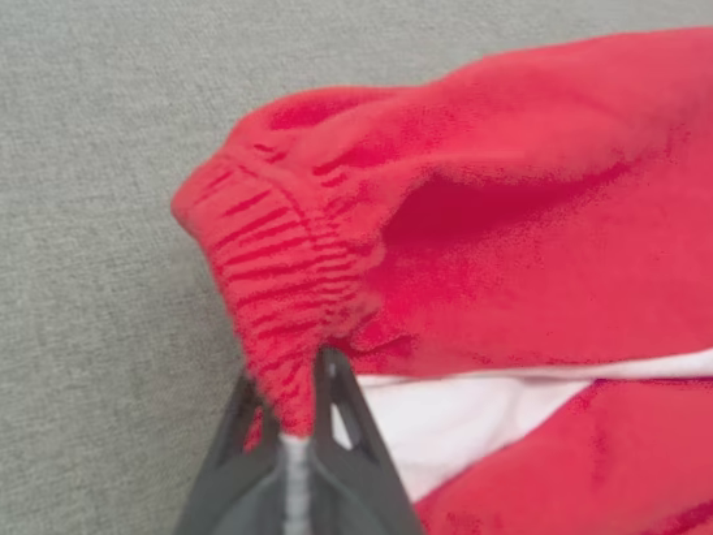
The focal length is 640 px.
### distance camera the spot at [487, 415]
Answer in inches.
5.2in.

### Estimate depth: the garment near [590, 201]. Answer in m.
0.162m.

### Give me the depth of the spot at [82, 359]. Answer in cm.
16.4cm.

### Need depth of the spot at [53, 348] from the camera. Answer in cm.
16.4cm.

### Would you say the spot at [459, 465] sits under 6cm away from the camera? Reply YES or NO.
NO.

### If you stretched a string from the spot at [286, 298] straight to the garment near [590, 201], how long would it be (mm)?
96mm.

